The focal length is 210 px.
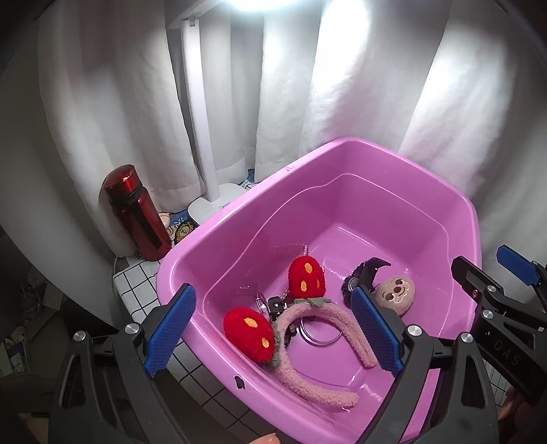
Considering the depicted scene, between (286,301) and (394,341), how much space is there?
24.3cm

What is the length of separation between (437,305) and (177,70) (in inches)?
19.68

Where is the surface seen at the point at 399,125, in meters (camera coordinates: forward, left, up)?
(0.273, -0.208, 0.172)

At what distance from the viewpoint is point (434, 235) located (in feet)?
0.909

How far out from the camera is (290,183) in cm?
23.9

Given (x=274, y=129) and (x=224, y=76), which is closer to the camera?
(x=224, y=76)

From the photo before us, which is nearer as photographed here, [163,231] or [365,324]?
[365,324]

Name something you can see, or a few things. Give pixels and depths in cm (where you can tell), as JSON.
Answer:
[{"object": "pink plastic tub", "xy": [355, 150], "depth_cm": 30.6}, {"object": "black watch", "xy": [364, 273], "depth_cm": 28.5}, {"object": "red bottle", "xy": [135, 212], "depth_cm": 28.0}, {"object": "beige sloth-face plush", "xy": [396, 293], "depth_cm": 27.2}, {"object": "metal ring", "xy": [319, 336]}]

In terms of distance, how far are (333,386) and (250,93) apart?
1.877 ft

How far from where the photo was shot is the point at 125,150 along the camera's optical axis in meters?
0.310

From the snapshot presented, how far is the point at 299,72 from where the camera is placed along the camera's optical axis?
0.299 metres

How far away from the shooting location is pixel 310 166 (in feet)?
0.832

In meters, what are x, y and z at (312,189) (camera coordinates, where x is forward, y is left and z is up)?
(0.286, -0.053, 0.055)

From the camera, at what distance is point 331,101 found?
0.762 ft

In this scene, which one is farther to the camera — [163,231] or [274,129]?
[274,129]

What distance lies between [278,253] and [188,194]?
9.98 inches

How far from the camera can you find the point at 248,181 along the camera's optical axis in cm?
51.1

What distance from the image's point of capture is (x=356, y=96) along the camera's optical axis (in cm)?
23.7
